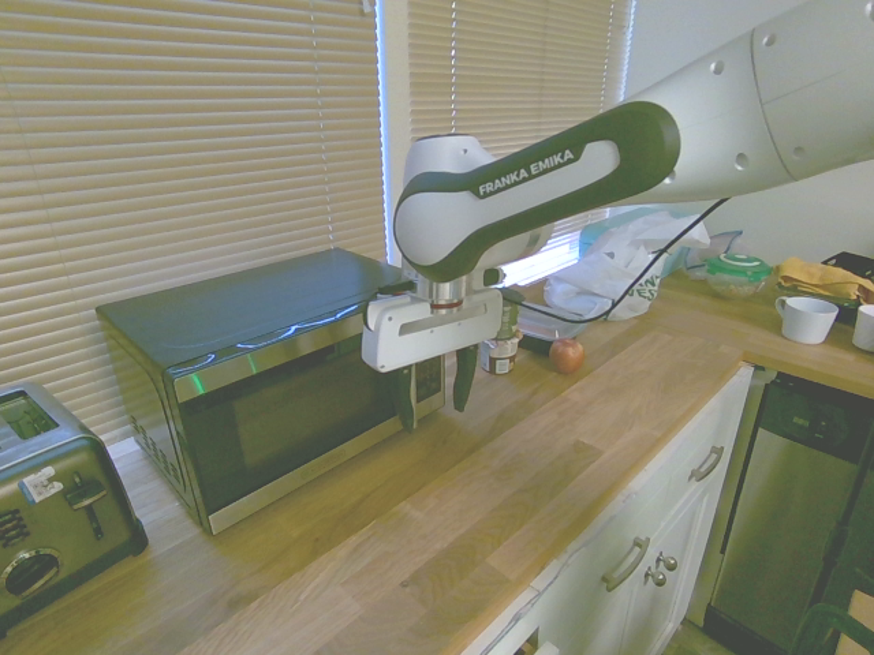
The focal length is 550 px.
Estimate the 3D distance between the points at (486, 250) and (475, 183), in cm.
5.9
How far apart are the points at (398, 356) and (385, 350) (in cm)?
2.1
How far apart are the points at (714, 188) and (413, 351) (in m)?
0.357
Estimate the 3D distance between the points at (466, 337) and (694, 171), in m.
0.362
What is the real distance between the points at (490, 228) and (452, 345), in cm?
25.5
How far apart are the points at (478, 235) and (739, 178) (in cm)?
19.1
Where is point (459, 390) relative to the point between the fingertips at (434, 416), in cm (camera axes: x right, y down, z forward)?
3.3, -3.3, 1.4
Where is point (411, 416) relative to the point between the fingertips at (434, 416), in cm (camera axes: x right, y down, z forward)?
-2.8, -0.7, -4.4
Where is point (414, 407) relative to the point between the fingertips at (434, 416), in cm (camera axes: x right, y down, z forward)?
-2.5, -1.9, -4.5
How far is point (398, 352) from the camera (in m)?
0.622
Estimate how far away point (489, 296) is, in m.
0.685
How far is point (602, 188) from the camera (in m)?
0.389
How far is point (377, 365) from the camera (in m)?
0.611
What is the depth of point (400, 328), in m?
0.617
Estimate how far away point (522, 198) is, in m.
0.423
